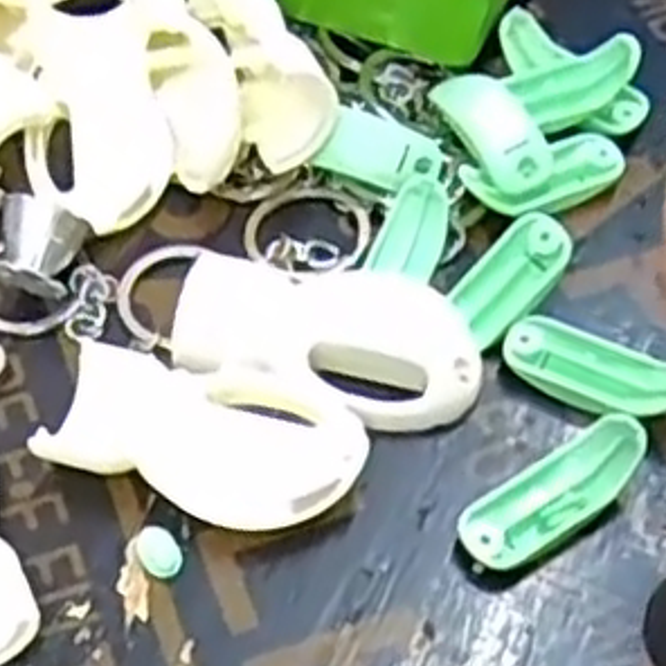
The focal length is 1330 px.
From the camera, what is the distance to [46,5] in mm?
335

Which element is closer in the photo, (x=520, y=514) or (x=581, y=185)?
(x=520, y=514)

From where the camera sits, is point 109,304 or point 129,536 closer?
point 129,536

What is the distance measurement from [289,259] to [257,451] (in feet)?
0.190

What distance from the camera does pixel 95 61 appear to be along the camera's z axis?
0.332m

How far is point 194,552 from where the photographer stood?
273 mm

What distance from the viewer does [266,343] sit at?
11.49 inches

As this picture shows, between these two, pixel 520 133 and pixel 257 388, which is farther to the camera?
pixel 520 133

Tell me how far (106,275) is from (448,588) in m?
0.109

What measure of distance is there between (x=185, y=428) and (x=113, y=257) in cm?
6.3

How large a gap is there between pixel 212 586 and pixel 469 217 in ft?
0.359

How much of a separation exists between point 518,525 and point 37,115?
149 millimetres

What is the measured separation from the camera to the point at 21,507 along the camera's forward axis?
0.279m

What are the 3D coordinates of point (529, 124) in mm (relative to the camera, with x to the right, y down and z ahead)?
(46, -49, 323)

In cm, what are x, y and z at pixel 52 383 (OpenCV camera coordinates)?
(-6.4, 1.1, 29.8)

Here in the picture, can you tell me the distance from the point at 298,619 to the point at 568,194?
12.2cm

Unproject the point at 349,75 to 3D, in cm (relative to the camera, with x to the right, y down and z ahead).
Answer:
(0.4, -6.4, 33.9)

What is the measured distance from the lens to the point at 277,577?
10.66 inches

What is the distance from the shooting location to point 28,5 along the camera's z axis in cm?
33.5

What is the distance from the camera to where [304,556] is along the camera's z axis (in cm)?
27.4

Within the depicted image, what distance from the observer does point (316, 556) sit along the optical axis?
274mm
